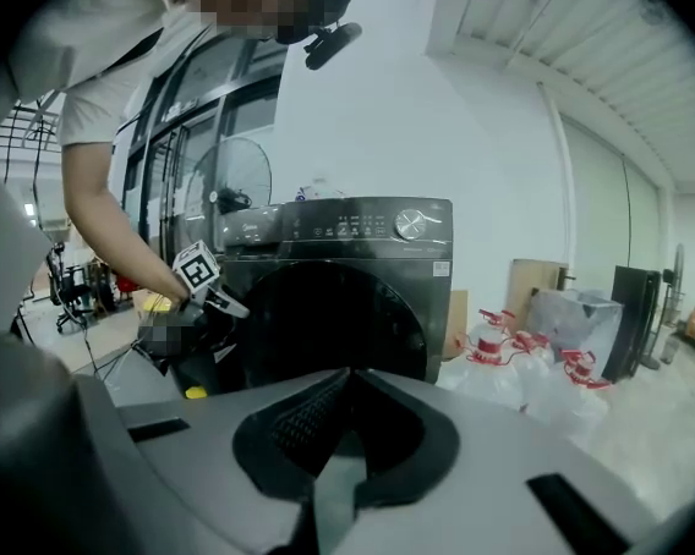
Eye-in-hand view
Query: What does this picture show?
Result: A wide-angle view from a gripper shows a dark front-loading washing machine against a white wall, with a person's arm reaching in from the left and plastic jugs on the floor to the right.
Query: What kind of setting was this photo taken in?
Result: It was taken indoors, in a room with white walls and a pale floor.
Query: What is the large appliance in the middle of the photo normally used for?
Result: It is used for washing clothes.
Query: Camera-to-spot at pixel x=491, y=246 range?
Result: 107.2 cm.
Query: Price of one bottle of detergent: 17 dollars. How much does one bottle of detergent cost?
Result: 17 dollars
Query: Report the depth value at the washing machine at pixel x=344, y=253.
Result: 39.4 cm.
